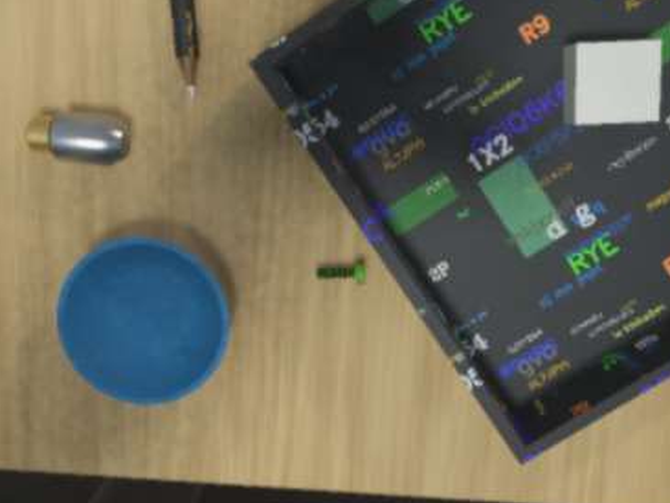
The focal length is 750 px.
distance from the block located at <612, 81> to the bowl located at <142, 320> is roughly 23.9 centimeters
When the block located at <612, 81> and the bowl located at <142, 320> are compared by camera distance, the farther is the bowl.
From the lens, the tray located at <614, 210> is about 34.3 centimeters away.
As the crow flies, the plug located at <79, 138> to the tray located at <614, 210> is 24.2 centimeters.
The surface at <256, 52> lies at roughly 33.7 centimeters from the camera.
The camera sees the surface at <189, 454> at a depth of 37.8 centimeters.
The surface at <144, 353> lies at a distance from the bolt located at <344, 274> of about 10.5 centimeters.
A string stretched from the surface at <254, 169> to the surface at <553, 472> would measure 21.0 centimeters.
